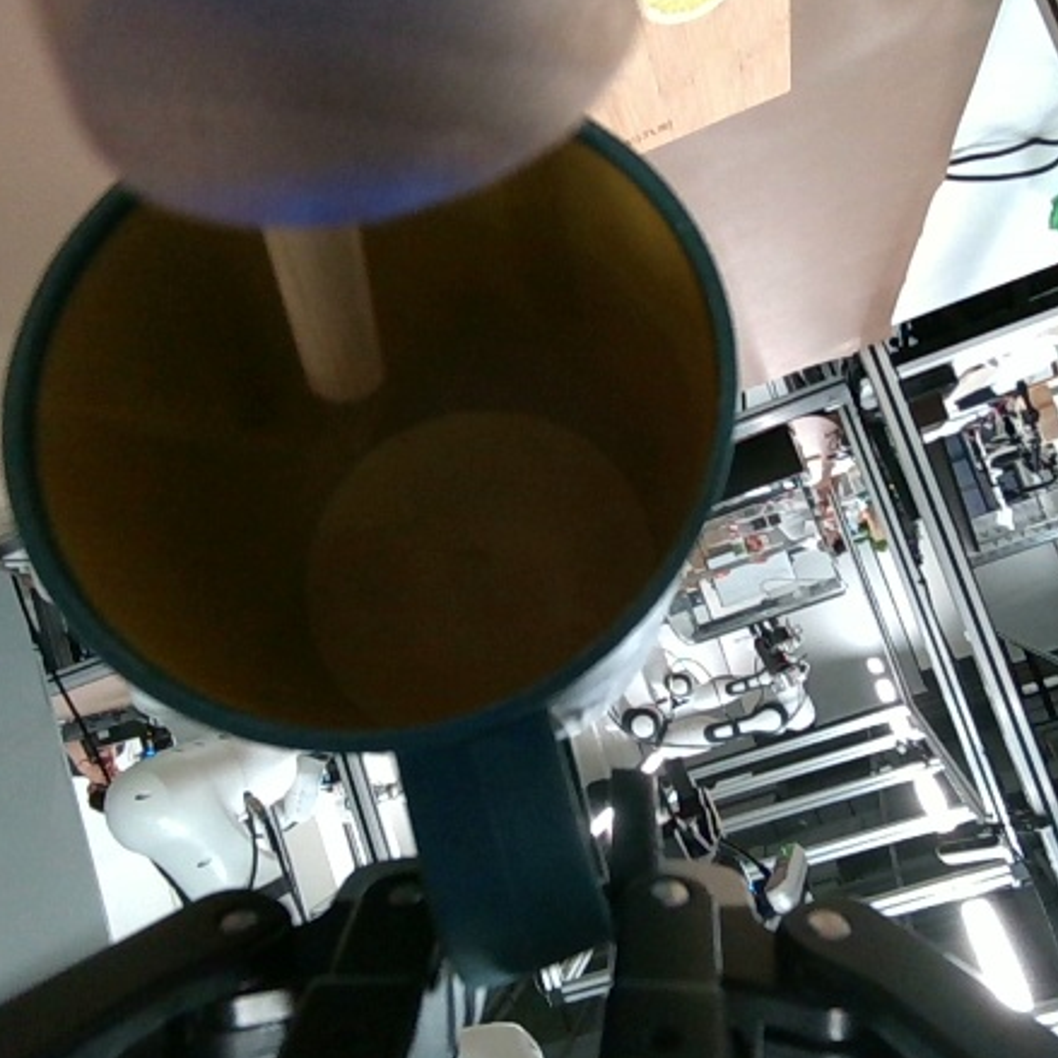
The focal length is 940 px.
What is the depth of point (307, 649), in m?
0.165
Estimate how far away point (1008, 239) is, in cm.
130.4
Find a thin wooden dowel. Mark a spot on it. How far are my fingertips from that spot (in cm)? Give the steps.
Where the fingertips would meet: at (558, 855), depth ≈ 16.4 cm
Thin wooden dowel: at (333, 312), depth ≈ 13.6 cm
Ahead = object depth - fingertip depth = 13.6 - 16.4 = -2.8 cm
Right of the fingertips ≈ -3.1 cm
Down from the fingertips ≈ -9.0 cm
Distance = √(ahead² + right² + down²) = √((-2.8)² + (-3.1)² + (-9.0)²) = 9.9 cm
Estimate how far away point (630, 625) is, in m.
0.101
